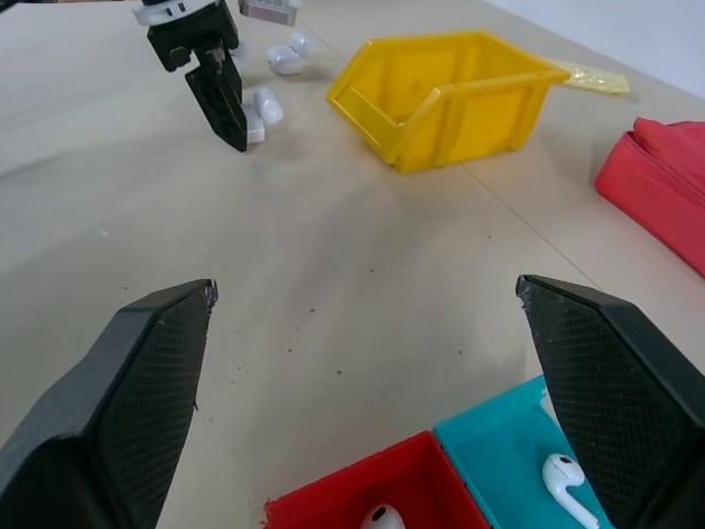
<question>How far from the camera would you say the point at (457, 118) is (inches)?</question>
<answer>14.7 inches</answer>
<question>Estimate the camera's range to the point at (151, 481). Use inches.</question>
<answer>2.7 inches</answer>
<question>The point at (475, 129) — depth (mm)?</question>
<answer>396 millimetres</answer>
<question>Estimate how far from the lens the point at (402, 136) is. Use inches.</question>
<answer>14.4 inches</answer>
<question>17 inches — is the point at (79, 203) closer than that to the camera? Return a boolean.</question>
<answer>True</answer>
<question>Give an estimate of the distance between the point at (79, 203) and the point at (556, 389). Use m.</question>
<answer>0.360 metres</answer>
